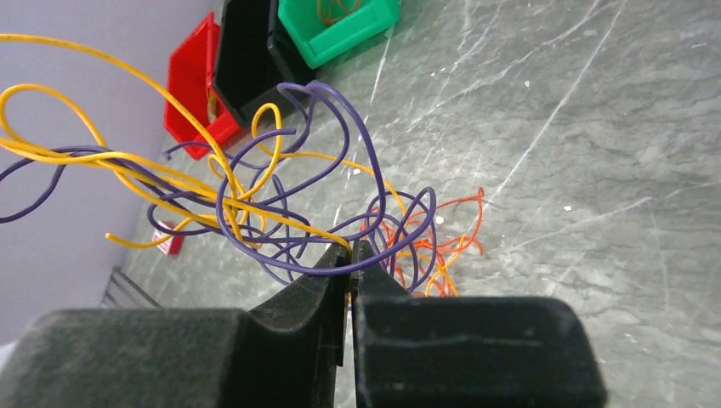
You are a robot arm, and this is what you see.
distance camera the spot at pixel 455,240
Approximately 30.1 cm.
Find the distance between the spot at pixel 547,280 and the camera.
25.3 cm.
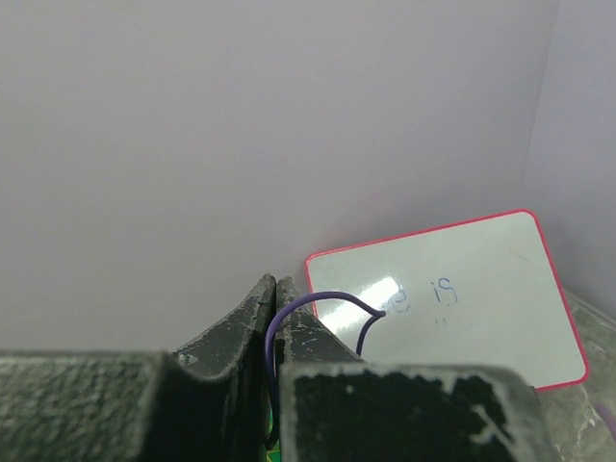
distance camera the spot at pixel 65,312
Approximately 59.2 cm.
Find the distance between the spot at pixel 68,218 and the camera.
53.2 cm.
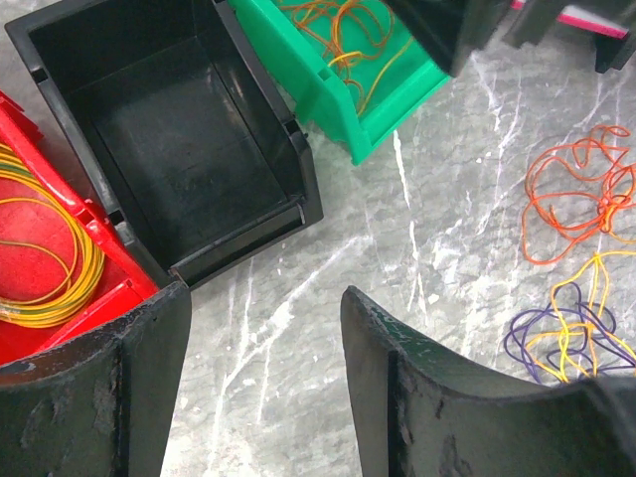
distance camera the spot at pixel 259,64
Approximately 24.9 cm.
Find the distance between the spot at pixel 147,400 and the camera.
9.9 cm.
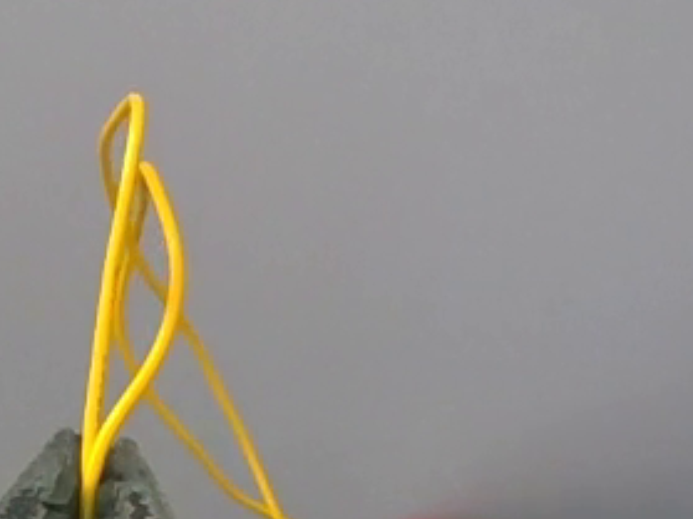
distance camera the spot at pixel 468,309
Approximately 65.6 cm.
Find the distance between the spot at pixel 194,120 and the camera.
54.3 cm.
